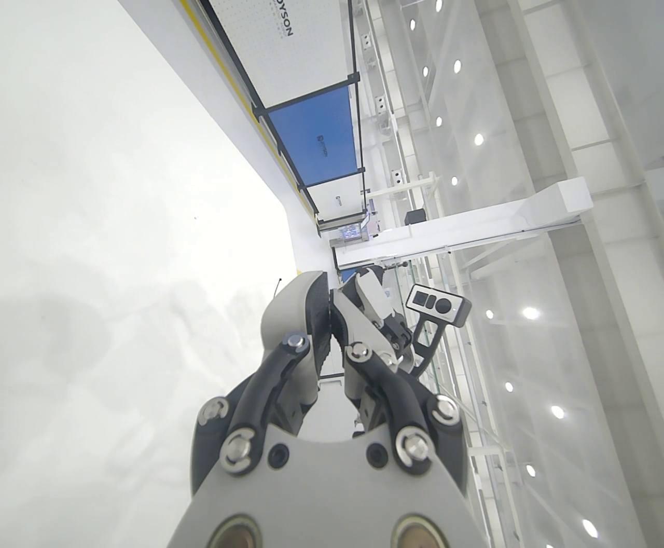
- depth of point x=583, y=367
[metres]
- 2.30 meters
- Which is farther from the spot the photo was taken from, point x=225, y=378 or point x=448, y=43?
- Point x=448, y=43
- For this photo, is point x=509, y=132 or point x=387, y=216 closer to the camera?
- Point x=509, y=132
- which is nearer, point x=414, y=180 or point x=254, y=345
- Point x=254, y=345
